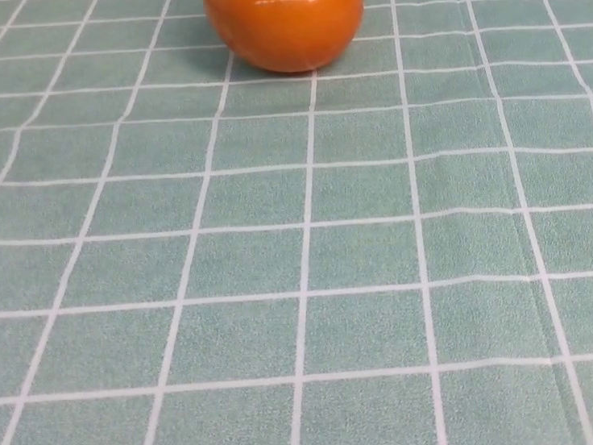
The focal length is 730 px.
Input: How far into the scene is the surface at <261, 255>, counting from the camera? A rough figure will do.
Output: 0.31 meters or so.
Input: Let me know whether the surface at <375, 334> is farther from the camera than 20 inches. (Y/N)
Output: N
